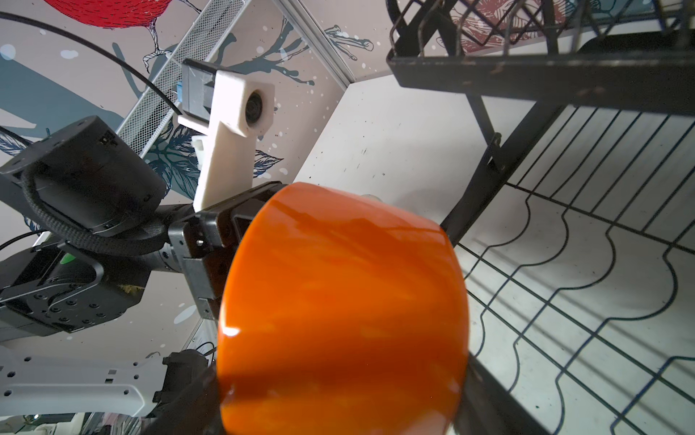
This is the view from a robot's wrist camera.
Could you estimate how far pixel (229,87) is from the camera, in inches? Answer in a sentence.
The distance from the camera to pixel (229,87) is 5.6 inches.

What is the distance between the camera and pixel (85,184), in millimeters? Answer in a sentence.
From the lens, pixel (85,184) is about 157 millimeters away.

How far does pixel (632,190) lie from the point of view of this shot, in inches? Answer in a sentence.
Looking through the camera, pixel (632,190) is about 8.6 inches away.

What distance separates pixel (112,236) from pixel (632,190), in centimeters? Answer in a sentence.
The straight-line distance between pixel (112,236) and pixel (632,190) is 43.6 centimeters.

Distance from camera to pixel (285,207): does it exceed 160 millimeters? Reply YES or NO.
NO

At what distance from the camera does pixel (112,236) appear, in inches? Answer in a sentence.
From where the picture was taken, pixel (112,236) is about 7.2 inches away.

